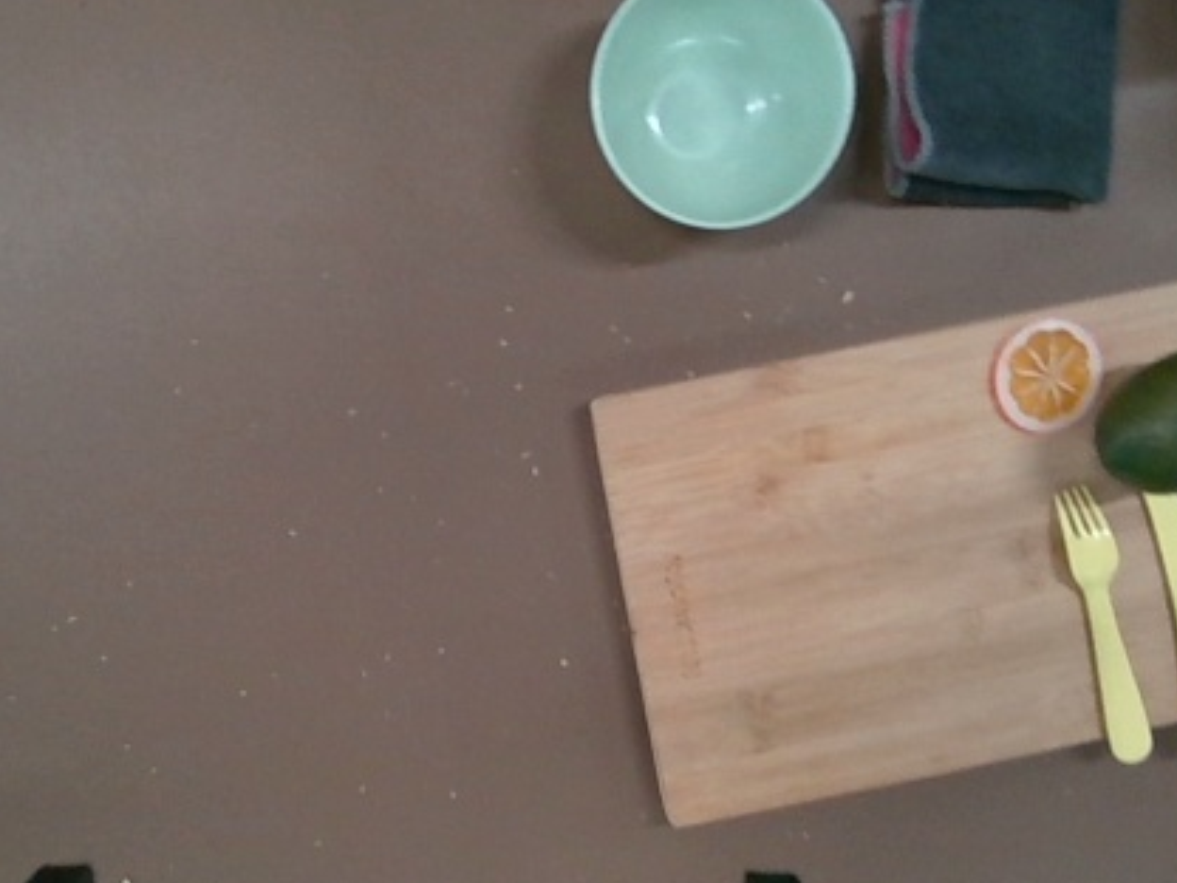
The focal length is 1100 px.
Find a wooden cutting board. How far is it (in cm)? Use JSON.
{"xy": [850, 592], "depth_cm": 57.9}
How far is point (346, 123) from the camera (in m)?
0.546
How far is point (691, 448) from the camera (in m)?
0.564
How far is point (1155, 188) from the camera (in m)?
0.563
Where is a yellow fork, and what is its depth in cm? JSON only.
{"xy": [1090, 539], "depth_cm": 56.8}
